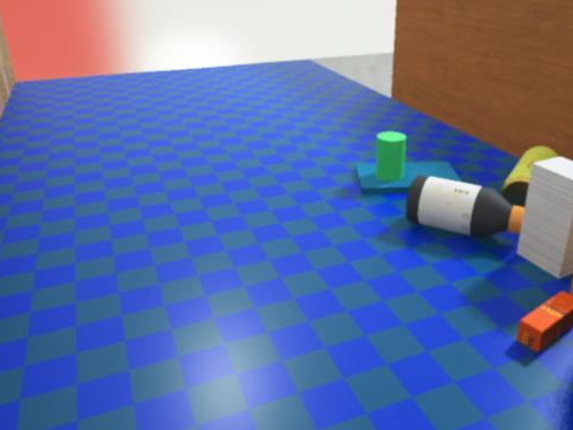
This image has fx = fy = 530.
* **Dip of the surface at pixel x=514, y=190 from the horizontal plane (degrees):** 90°
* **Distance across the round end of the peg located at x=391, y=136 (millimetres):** 39 millimetres
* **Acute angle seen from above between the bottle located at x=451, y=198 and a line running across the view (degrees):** 33°
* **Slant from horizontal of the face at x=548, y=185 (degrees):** 90°
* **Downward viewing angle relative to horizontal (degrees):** 27°
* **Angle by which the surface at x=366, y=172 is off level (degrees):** 0°
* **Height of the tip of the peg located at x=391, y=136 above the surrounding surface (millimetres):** 58 millimetres
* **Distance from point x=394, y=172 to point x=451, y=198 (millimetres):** 150 millimetres
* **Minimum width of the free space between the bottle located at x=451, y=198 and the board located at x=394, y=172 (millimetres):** 55 millimetres
